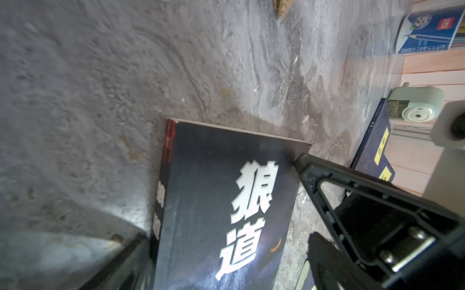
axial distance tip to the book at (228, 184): 22 millimeters.
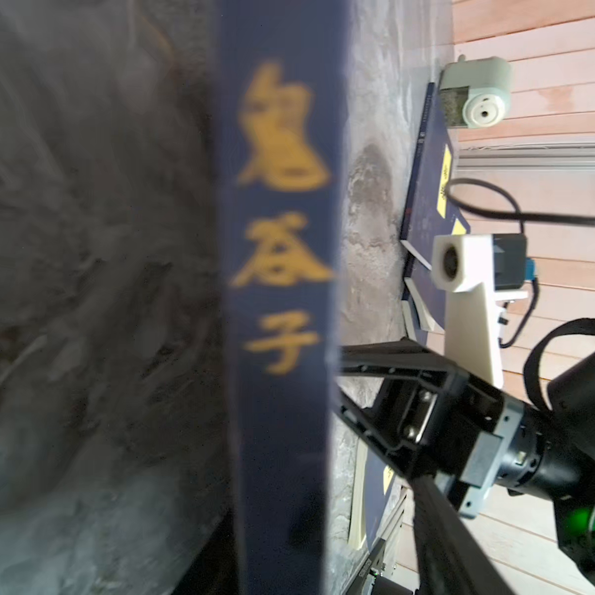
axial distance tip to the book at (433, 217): 368 millimeters.
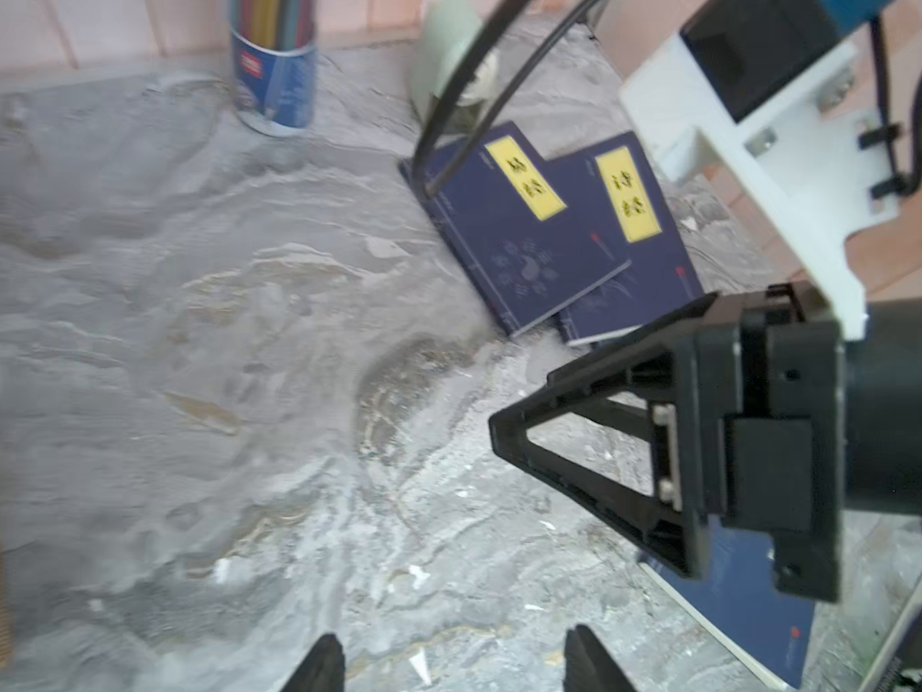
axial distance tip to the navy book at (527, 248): 346 millimeters.
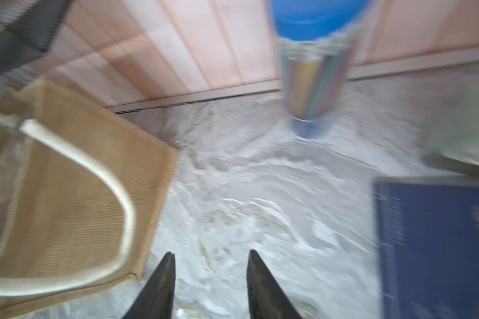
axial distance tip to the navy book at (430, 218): 93 millimeters.
